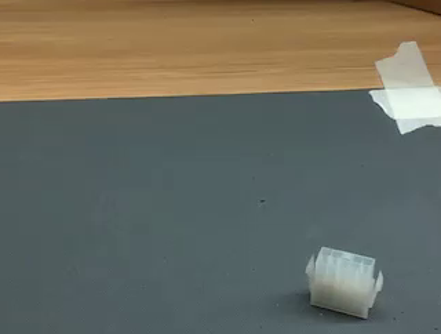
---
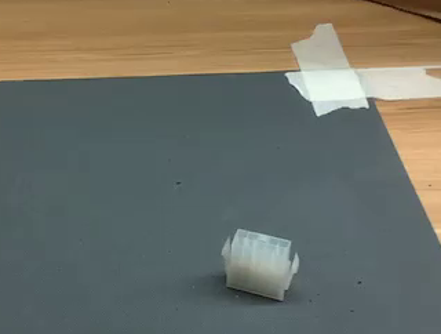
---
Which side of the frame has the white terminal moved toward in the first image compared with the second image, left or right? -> right
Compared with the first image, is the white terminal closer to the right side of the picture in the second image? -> no
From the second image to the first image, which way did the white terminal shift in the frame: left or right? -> right
